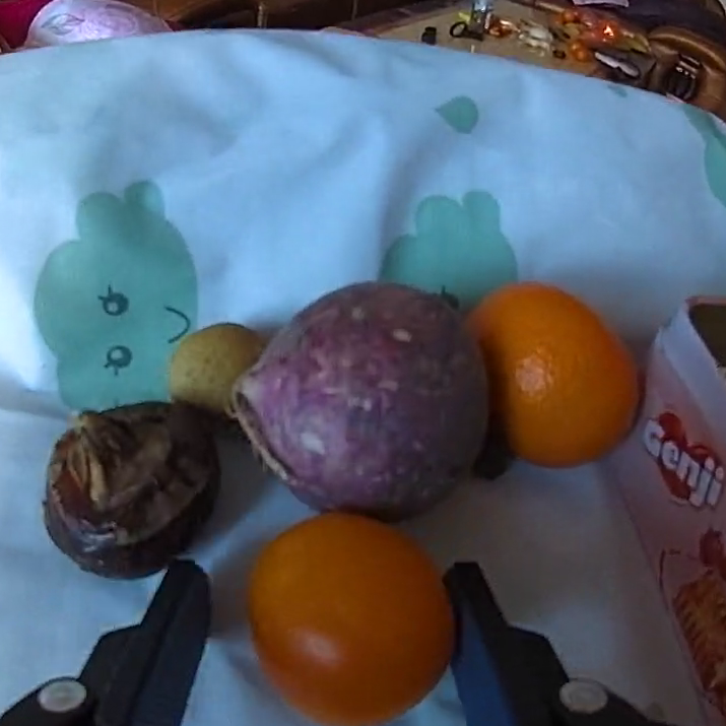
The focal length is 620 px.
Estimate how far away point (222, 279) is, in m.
0.163
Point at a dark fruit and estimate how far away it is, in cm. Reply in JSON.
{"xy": [135, 477], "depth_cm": 11.8}
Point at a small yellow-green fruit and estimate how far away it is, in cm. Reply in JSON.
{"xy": [208, 363], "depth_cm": 14.1}
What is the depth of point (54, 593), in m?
0.122
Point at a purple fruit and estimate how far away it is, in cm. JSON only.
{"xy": [360, 403], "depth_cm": 11.0}
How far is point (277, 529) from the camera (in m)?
0.137
